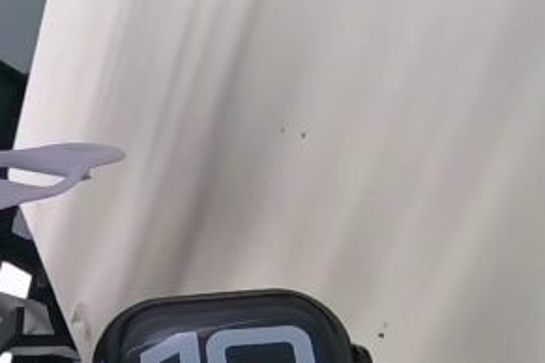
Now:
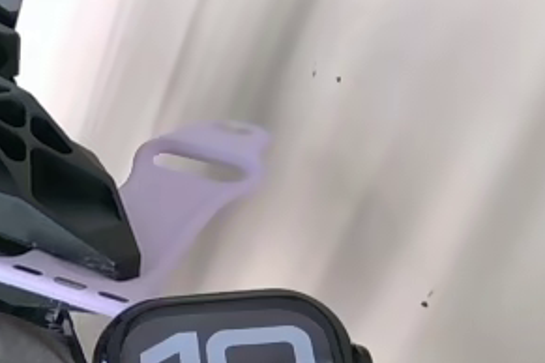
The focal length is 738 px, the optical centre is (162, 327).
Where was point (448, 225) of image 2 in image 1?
[398, 263]
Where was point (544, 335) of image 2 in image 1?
[481, 358]
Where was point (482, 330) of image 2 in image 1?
[430, 356]
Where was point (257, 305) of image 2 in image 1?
on the gripper
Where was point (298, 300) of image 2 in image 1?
on the gripper
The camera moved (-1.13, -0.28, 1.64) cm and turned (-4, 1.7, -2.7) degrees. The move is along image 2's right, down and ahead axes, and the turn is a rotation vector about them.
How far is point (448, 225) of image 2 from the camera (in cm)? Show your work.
Same point in image 1: (398, 263)
Lens distortion: small
With the camera's turn undone = (398, 263) rotated by (4, -1.7, 2.7) degrees = (380, 222)
Parallax in x = 380 - 448 = -68 px
Pixels from centre = 380 - 162 = 218 px
Depth = (focal length * move right - pixels from centre * move ahead) / parallax = (738 * (-1.13) - 218 * 1.64) / (-68) = (-833.94 - 357.52) / (-68) = -1191.46 / (-68) = 17.5 cm
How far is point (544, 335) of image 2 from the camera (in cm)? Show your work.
Same point in image 1: (481, 358)
Lens distortion: small
With the camera's turn undone = (481, 358) rotated by (4, -1.7, 2.7) degrees = (454, 321)
Parallax in x = 454 - 544 = -90 px
Pixels from centre = 454 - 162 = 292 px
Depth = (focal length * move right - pixels from centre * move ahead) / parallax = (738 * (-1.13) - 292 * 1.64) / (-90) = (-833.94 - 478.88) / (-90) = -1312.82 / (-90) = 14.6 cm
